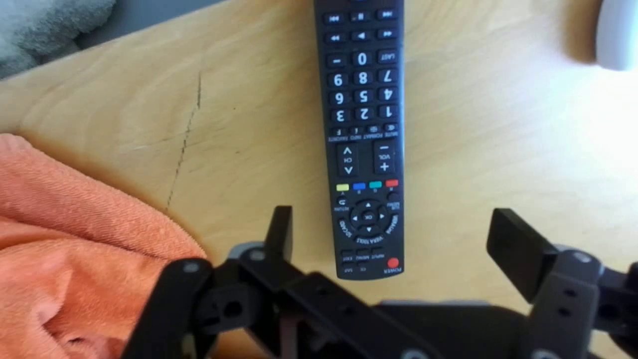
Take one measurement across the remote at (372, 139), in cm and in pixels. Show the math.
True span ≈ 4.8 cm
Opposite edges: (326, 140), (403, 139)
Apparent span = √((403 - 326)² + (140 - 139)²) = 77 px
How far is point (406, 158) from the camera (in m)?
0.26
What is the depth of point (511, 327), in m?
0.09
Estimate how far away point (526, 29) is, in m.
0.23
